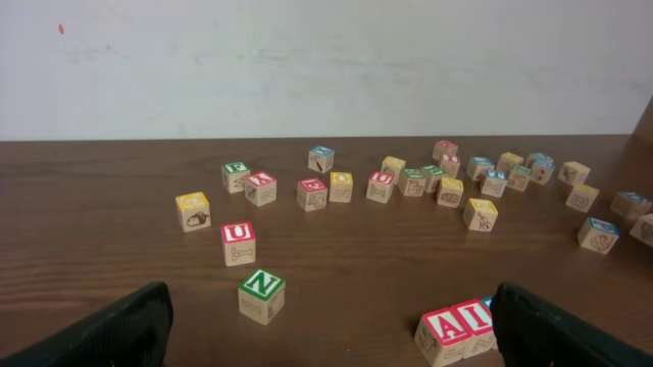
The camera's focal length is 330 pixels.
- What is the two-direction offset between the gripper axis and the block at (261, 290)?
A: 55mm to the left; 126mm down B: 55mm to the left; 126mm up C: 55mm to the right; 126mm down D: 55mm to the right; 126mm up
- A: 55mm to the left; 126mm down
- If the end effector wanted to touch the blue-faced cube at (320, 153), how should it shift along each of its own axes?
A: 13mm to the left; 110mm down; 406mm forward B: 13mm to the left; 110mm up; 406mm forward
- A: 13mm to the left; 110mm down; 406mm forward
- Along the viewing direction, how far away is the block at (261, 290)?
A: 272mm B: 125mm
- A: 272mm
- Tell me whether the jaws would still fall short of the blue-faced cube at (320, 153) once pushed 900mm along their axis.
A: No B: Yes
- A: No
